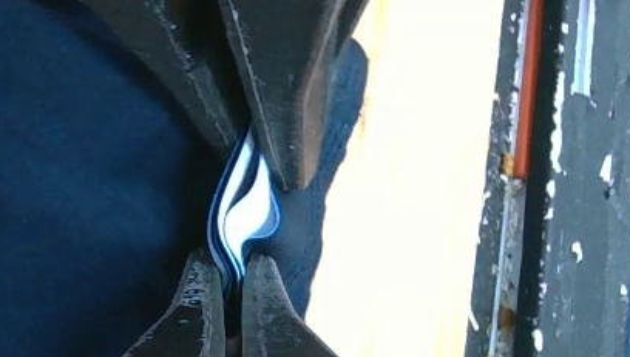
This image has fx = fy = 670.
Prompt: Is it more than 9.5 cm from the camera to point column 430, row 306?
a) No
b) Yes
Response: b)

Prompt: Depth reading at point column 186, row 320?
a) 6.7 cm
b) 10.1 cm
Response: b)

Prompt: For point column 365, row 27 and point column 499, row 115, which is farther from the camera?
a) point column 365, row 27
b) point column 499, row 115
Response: b)

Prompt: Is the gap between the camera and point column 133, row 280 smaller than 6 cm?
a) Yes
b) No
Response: b)

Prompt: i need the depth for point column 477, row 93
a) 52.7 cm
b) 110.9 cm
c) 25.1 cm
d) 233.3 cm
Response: c)

